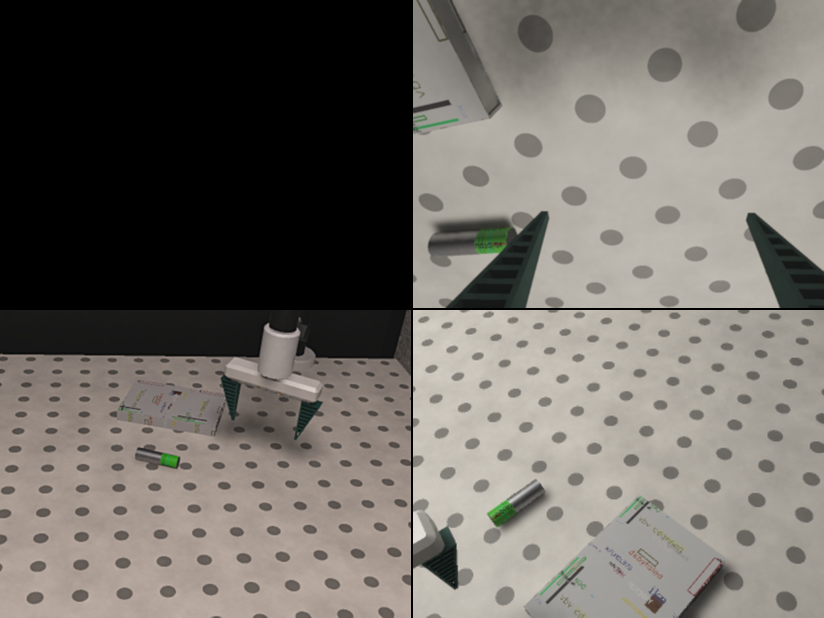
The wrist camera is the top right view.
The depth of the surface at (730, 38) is 165mm.
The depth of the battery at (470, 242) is 243mm.
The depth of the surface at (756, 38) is 164mm.
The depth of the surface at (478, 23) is 168mm.
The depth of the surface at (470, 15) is 166mm.
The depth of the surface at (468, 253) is 247mm.
